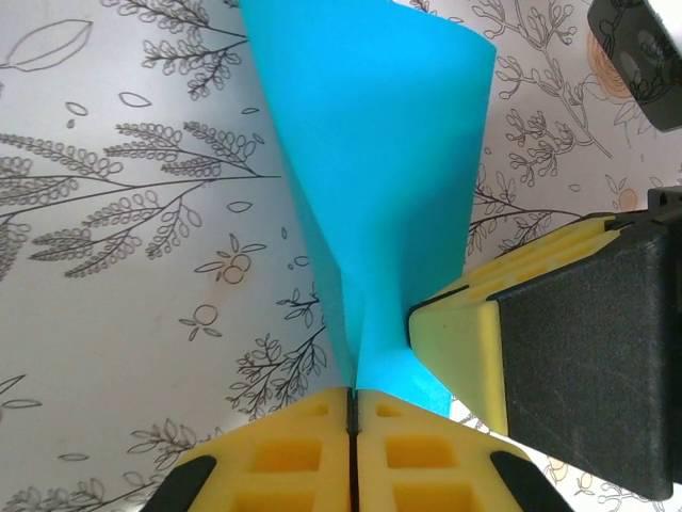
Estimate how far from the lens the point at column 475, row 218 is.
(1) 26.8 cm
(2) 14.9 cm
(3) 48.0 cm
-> 2
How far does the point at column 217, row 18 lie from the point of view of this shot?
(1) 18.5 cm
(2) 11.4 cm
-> 2
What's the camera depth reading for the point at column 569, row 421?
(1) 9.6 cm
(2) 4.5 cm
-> 1
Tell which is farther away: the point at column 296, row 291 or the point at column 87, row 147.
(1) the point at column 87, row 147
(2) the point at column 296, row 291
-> 2
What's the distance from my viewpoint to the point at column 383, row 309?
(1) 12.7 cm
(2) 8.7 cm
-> 1
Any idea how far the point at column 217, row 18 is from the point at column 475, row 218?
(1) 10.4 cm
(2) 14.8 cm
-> 1
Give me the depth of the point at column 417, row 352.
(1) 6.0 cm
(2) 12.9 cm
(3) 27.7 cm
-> 2
